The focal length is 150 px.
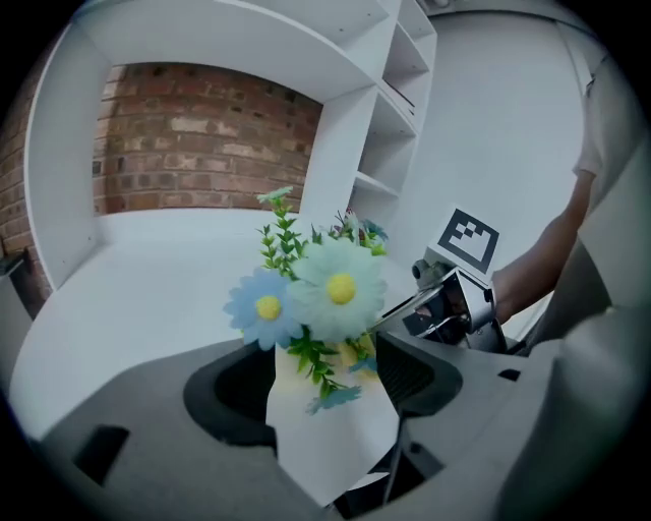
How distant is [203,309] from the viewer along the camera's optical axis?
0.198m

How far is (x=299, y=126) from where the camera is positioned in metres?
0.480

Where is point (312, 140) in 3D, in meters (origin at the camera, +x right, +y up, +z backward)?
(-0.058, 0.487, -0.539)

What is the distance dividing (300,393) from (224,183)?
600 millimetres

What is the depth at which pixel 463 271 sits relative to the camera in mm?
104

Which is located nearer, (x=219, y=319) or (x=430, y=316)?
(x=430, y=316)

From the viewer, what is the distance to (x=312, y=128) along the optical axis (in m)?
0.511

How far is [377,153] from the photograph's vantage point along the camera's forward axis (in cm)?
57.1

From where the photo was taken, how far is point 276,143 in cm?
47.1

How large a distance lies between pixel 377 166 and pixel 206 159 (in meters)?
0.647

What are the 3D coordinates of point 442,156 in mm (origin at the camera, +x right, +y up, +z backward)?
(409, 363, -403)

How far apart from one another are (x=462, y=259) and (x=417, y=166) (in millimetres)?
551

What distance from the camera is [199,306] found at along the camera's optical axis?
200mm

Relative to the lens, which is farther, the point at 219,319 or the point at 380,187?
the point at 380,187

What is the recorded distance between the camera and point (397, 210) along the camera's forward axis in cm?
55.6

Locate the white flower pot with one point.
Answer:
(331, 438)

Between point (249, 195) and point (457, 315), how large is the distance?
0.638 metres
